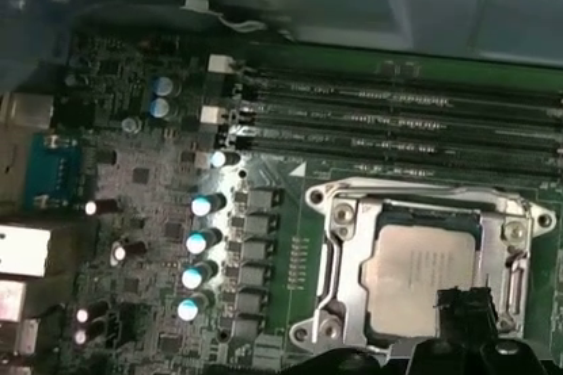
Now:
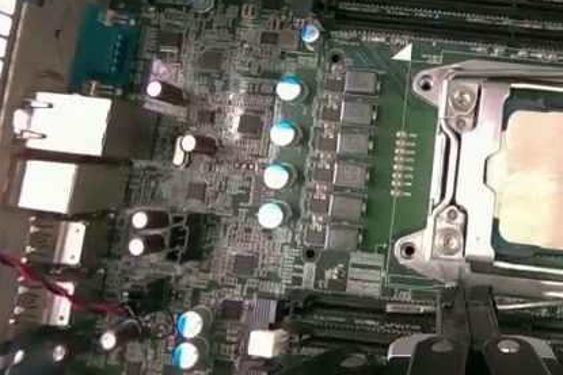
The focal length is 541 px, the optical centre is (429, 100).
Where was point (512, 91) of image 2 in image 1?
[384, 207]
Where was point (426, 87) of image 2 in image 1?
[316, 200]
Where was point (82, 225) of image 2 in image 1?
[35, 321]
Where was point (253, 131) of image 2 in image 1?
[175, 237]
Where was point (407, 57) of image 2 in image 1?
[302, 173]
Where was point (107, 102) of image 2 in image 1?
[47, 233]
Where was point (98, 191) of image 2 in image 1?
[47, 294]
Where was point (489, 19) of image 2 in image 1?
[370, 141]
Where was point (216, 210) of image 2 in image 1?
[147, 300]
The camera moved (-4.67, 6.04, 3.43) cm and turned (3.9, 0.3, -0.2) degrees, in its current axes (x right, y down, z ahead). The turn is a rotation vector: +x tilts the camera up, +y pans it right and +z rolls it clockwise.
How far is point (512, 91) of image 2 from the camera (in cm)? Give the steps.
Same point in image 1: (384, 207)
Lens distortion: small
Without the rotation = (384, 207) rotated by (-3.9, -0.3, 0.2) degrees = (380, 246)
Shift in y = 246 - 91 = 155 px
Pixels from centre = 246 - 100 = 146 px
Depth = (focal length * move down - pixels from centre * move ahead) / shift = (541 * 6.04 - 146 * 3.43) / 155 = (3267.64 - 500.78) / 155 = 2766.86 / 155 = 17.9 cm
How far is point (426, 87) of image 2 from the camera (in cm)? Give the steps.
Same point in image 1: (316, 200)
Lens distortion: small
Without the rotation = (316, 200) rotated by (-3.9, -0.3, 0.2) degrees = (311, 238)
Shift in y = 238 - 87 = 151 px
Pixels from centre = 238 - 100 = 138 px
Depth = (focal length * move down - pixels from centre * move ahead) / shift = (541 * 6.04 - 138 * 3.43) / 151 = (3267.64 - 473.34) / 151 = 2794.3 / 151 = 18.5 cm
